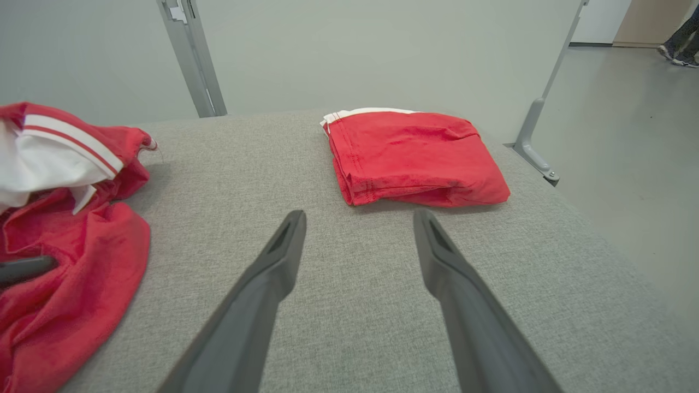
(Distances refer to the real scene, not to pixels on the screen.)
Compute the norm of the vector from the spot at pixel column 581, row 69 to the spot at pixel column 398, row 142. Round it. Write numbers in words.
two hundred sixty-nine centimetres

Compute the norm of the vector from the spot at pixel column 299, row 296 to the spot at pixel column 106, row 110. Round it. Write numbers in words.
seventy-five centimetres

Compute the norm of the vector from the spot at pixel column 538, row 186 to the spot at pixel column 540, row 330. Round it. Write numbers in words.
eighteen centimetres

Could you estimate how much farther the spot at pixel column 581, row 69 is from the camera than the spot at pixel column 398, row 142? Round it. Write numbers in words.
one hundred seventy-seven centimetres

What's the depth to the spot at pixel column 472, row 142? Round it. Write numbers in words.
twenty-nine centimetres

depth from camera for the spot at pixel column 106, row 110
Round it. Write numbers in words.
sixty-two centimetres

